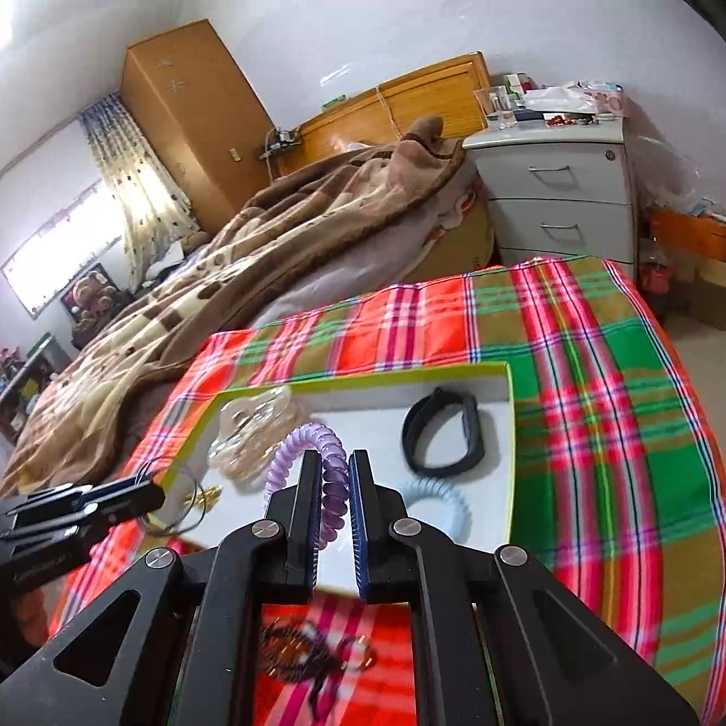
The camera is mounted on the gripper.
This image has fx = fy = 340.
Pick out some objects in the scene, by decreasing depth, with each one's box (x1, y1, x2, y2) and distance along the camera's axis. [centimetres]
patterned curtain: [80, 93, 199, 292], 217.3 cm
teddy bear: [71, 270, 120, 341], 190.1 cm
white tray: [156, 362, 514, 596], 27.1 cm
clear plastic bag: [208, 386, 309, 485], 26.6 cm
black wristband: [402, 387, 485, 478], 22.8 cm
light blue spiral bracelet: [393, 477, 471, 543], 17.0 cm

